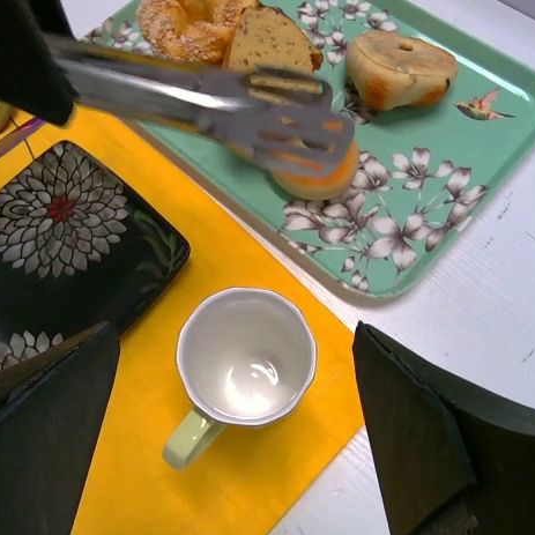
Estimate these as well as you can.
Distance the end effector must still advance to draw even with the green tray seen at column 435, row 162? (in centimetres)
around 28.3 centimetres
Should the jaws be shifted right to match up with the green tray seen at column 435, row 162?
yep
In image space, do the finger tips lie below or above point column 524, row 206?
below
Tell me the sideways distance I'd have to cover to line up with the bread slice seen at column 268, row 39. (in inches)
right 0.6 inches
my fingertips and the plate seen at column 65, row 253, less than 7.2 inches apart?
nope
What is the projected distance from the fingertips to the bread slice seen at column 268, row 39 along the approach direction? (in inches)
around 13.0 inches
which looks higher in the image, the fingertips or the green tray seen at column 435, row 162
the green tray seen at column 435, row 162
